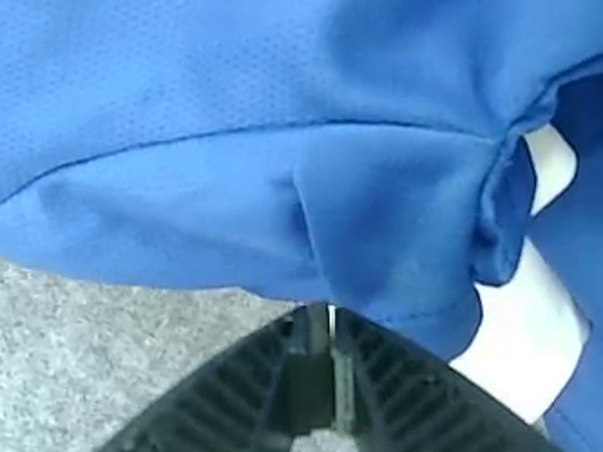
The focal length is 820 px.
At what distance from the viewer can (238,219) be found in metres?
0.134

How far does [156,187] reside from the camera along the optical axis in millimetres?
137

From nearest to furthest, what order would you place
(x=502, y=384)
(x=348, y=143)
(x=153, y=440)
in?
(x=153, y=440) → (x=348, y=143) → (x=502, y=384)

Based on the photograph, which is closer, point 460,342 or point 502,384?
point 460,342

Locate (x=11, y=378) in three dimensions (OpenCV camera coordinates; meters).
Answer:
(-0.085, 0.045, 0.255)

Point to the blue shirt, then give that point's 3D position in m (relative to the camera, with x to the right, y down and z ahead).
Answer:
[218,24], at (-0.013, -0.031, 0.126)

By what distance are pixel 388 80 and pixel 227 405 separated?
0.054m

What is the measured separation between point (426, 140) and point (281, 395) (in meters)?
0.044

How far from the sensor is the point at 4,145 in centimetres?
14.4

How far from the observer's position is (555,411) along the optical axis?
201 millimetres

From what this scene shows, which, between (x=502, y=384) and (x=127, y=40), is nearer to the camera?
(x=127, y=40)

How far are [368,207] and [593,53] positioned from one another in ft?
0.145

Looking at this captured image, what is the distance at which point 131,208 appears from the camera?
14.3 cm

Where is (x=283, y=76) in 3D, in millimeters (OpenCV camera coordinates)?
(-3, -23, 124)

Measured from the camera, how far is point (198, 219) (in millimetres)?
138

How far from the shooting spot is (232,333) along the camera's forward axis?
23.8 cm

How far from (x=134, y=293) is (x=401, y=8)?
143 millimetres

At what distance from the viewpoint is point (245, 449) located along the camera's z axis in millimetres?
95
